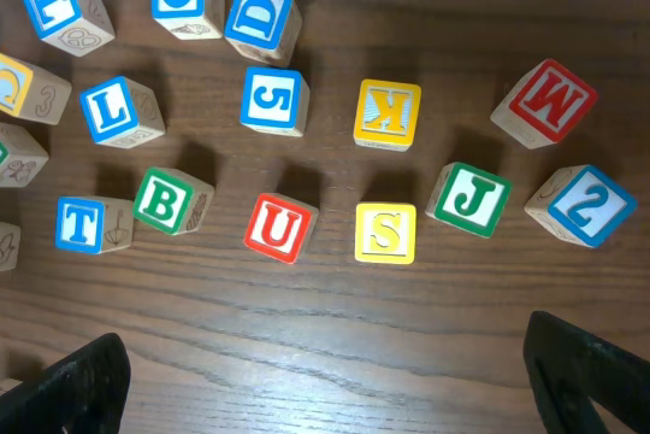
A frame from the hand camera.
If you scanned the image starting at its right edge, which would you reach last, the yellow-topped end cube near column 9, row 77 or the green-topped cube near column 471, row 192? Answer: The yellow-topped end cube.
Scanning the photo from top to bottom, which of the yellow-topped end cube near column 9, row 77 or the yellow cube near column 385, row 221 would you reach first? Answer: The yellow-topped end cube.
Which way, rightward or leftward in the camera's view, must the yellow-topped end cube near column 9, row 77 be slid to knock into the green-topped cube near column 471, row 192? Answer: Rightward.
